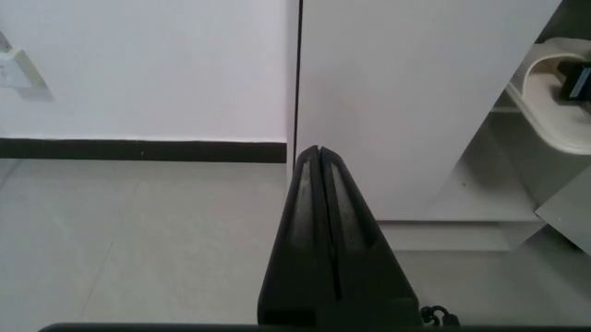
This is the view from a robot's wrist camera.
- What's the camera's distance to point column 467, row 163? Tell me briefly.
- About 608 millimetres.
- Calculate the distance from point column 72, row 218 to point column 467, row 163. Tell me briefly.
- About 865 millimetres, straight-line.
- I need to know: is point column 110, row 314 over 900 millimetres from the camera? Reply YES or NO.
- NO.
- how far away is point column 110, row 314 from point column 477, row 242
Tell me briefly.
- Around 771 millimetres, point to point.
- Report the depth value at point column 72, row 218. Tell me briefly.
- I'd estimate 664 millimetres.
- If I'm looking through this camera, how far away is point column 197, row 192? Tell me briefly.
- Roughly 714 millimetres.
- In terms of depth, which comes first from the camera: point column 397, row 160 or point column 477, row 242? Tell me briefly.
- I'd say point column 397, row 160.
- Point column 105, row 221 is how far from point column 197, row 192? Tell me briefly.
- Straight line: 205 millimetres.
